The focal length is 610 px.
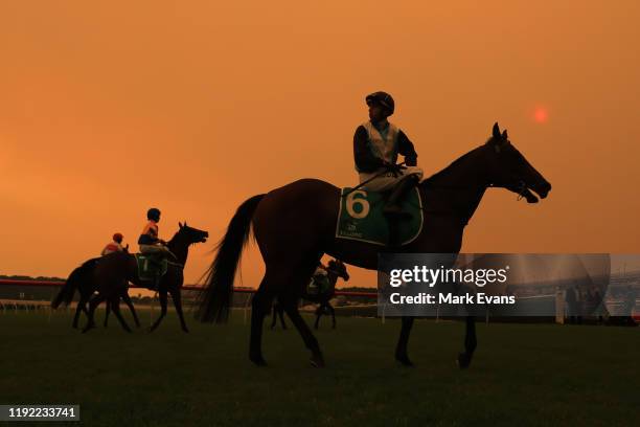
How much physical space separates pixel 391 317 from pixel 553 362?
19.4 metres

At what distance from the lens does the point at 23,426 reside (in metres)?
4.24

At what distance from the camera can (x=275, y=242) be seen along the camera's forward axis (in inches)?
298

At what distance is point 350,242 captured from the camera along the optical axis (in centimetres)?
759

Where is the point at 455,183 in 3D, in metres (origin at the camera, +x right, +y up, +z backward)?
(1.73, 0.38, -7.83)

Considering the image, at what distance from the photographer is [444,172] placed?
793 centimetres

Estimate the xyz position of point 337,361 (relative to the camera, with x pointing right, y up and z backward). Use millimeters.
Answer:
(225, -1929, -8008)

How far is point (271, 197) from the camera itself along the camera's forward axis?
7.85 meters

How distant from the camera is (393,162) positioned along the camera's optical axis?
8031 mm

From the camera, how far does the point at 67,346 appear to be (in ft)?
32.6

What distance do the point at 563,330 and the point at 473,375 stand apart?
41.0ft

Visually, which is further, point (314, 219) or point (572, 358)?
point (572, 358)

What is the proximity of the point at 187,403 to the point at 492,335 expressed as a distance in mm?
11316

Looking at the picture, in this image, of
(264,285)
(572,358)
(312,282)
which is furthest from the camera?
(312,282)

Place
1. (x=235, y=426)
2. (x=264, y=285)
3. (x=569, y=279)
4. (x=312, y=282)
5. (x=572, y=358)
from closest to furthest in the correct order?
(x=235, y=426)
(x=264, y=285)
(x=572, y=358)
(x=312, y=282)
(x=569, y=279)

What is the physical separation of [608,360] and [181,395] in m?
6.57

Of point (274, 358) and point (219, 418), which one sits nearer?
point (219, 418)

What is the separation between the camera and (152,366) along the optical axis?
23.9 feet

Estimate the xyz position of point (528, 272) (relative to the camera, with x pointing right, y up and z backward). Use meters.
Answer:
(6.94, -1.96, -20.42)

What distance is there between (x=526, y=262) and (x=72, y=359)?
15937 millimetres

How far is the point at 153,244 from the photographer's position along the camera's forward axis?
1401cm

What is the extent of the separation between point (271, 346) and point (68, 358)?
10.7 feet
